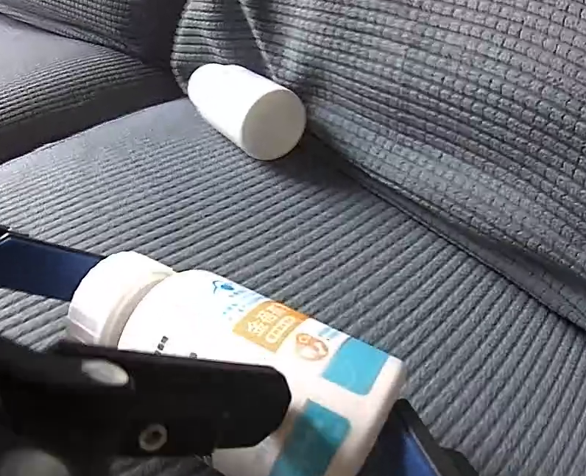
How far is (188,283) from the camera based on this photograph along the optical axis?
0.392 ft

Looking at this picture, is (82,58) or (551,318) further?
(82,58)

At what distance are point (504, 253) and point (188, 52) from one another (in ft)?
0.80

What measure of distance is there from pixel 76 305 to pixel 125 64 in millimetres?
288

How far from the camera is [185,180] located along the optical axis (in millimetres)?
235

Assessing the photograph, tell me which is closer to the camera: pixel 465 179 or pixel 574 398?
pixel 574 398

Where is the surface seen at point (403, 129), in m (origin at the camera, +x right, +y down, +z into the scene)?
(0.055, -0.054, 0.215)

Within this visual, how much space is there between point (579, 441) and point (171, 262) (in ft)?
0.61

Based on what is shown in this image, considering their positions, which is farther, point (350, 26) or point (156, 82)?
point (156, 82)

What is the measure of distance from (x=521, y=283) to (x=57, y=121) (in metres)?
0.32

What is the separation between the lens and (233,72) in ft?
0.84

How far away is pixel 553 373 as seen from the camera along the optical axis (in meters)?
0.17

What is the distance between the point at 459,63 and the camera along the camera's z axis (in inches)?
6.97

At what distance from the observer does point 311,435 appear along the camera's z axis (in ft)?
0.30

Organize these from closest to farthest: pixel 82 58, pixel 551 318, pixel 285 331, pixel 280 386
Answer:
1. pixel 280 386
2. pixel 285 331
3. pixel 551 318
4. pixel 82 58

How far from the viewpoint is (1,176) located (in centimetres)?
23.1

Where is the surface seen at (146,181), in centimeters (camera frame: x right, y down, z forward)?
(-7.7, -3.1, 23.1)

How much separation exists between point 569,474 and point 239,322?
13.8cm

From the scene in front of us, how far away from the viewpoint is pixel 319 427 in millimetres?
92

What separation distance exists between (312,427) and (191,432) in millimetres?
32

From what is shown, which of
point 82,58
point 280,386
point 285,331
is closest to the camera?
point 280,386

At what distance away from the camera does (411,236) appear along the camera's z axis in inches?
8.71

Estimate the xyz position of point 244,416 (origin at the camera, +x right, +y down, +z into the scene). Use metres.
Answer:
(-0.009, 0.033, 0.080)
